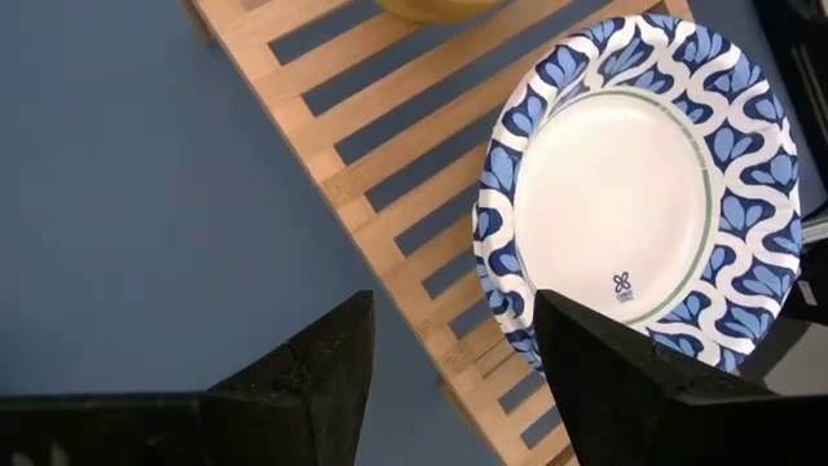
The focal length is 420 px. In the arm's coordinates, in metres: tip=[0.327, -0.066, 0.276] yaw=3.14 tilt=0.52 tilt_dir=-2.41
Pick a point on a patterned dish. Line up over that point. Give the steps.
Patterned dish: at (651, 64)
Where the gripper would land: (304, 257)
Gap right in the picture ≈ 0.141 m
Gap up in the picture ≈ 0.106 m
Picture right, in the arm's axes = (cos(yaw), sin(yaw)) = (cos(3.14), sin(3.14)) = (-1.000, 0.002)
Picture up, in the arm's axes = (-sin(yaw), cos(yaw)) = (-0.002, -1.000)
Move = gap right × picture right + gap up × picture up = 0.141 × (-1.000, 0.002) + 0.106 × (-0.002, -1.000) = (-0.141, -0.106) m
Target = tip + move = (0.327, -0.066) + (-0.141, -0.106) = (0.186, -0.172) m
Distance to move = √((-0.141)² + (-0.106)²) = 0.176 m
Already lined up (within 0.02 m)? 0.176 ≥ 0.02, so no
